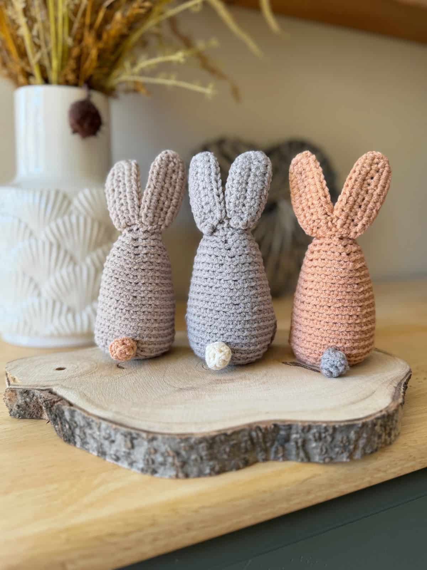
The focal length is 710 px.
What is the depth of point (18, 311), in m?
0.54
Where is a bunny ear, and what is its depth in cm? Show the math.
Location: (362, 195)
Endpoints: (344, 236), (380, 153)
Size in the image = √((380 - 344)² + (236 - 153)²) = 90 px
Real size ≈ 5.3 cm
Distance from the camera = focal length × real size / size in the image = 710 × 5.3 / 90 = 41.8 cm
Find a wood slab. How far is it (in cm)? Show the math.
Location: (209, 409)
Endpoints: (4, 400), (400, 415)
Size in the image = √((400 - 4)² + (415 - 400)²) = 396 px
Real size ≈ 20.8 cm
Distance from the camera = focal length × real size / size in the image = 710 × 20.8 / 396 = 37.3 cm
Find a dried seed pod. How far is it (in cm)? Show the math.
Location: (84, 118)
Endpoints: (78, 100), (90, 136)
Size in the image = √((90 - 78)² + (136 - 100)²) = 38 px
Real size ≈ 2.8 cm
Distance from the camera = focal length × real size / size in the image = 710 × 2.8 / 38 = 52.3 cm
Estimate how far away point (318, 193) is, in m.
0.42
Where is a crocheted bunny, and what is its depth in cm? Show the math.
Location: (335, 264)
Endpoints: (328, 375), (364, 154)
Size in the image = √((364 - 328)² + (375 - 154)²) = 224 px
Real size ≈ 13.1 cm
Distance from the camera = focal length × real size / size in the image = 710 × 13.1 / 224 = 41.5 cm
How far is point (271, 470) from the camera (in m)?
0.35
